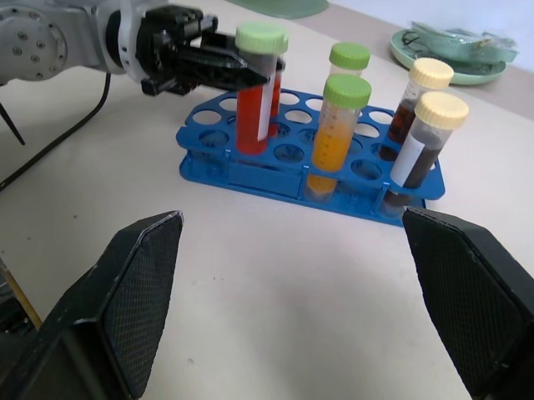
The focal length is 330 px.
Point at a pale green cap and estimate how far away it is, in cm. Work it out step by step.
Position in the image: (345, 91)
Edges: (325, 86), (369, 97)
Span in pixels = √((369 − 325)² + (97 − 86)²) = 45 px
Physical span ≈ 3.3 cm
Distance = focal length × physical span ÷ span in pixels = 330 × 3.3 ÷ 45 = 24.2 cm
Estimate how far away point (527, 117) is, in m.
0.476
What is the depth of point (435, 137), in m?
0.243
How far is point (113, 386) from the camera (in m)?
0.061
